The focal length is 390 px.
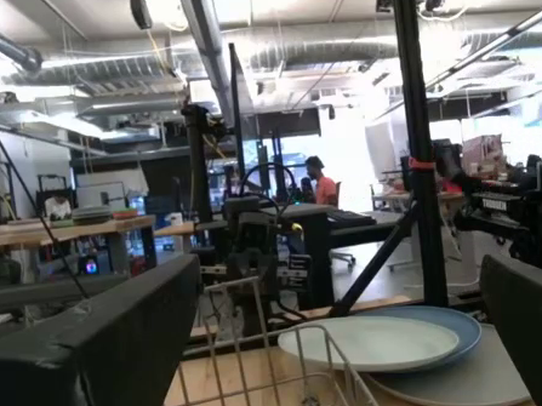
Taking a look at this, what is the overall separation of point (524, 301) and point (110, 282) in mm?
2322

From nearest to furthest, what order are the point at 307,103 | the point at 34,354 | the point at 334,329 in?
the point at 34,354
the point at 334,329
the point at 307,103

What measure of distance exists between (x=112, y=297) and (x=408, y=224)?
0.745m

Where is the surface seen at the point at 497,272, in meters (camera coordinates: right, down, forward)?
(0.057, 0.018, 0.094)

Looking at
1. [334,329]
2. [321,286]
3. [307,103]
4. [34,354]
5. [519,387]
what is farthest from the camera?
[307,103]

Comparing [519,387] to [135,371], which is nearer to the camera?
[135,371]

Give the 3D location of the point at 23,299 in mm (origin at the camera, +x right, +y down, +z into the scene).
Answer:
(-1354, 536, 2293)

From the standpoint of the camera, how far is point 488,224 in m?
0.888

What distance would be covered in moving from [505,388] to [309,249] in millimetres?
857

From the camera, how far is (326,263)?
129.4 centimetres

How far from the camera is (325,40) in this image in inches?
174.05

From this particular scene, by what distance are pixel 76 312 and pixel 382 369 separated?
0.481m

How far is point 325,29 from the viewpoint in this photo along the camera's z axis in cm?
443.2

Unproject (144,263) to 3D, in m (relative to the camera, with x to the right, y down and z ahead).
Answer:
(-0.856, 0.417, 2.793)

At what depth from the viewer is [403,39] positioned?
72.1cm

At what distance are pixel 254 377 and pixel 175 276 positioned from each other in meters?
0.584

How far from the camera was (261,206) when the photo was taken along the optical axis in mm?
711

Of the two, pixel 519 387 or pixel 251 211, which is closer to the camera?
pixel 519 387

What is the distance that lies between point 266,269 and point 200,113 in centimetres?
89.3

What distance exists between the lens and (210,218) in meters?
1.334

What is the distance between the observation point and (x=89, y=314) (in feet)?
0.236

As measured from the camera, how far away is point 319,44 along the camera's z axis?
4.427 meters

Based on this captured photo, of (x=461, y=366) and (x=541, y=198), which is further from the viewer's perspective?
(x=541, y=198)
